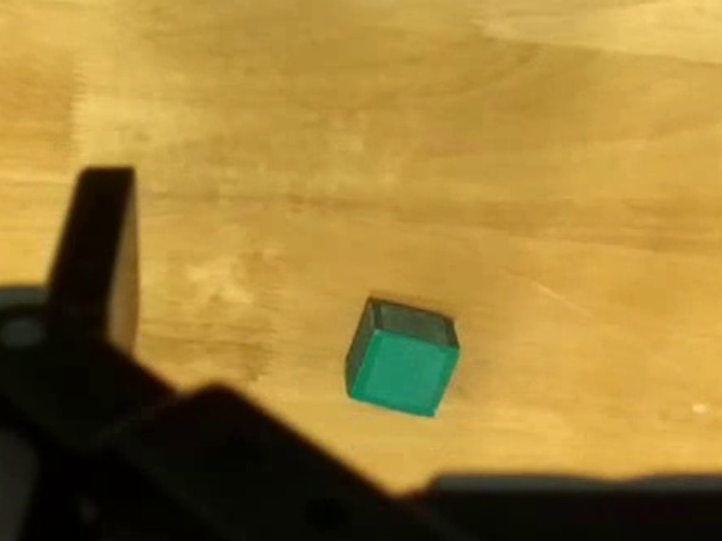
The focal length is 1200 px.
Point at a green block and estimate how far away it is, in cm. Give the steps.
Location: (406, 361)
Edge pixels: (352, 343), (453, 372)
Apparent span = sqrt((453 - 352)^2 + (372 - 343)^2) = 105 px
Actual span ≈ 4.0 cm
Distance = focal length * actual span / apparent span = 1200 * 4.0 / 105 = 45.7 cm
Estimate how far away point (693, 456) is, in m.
0.493
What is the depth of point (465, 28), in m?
0.435
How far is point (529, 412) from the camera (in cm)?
48.9
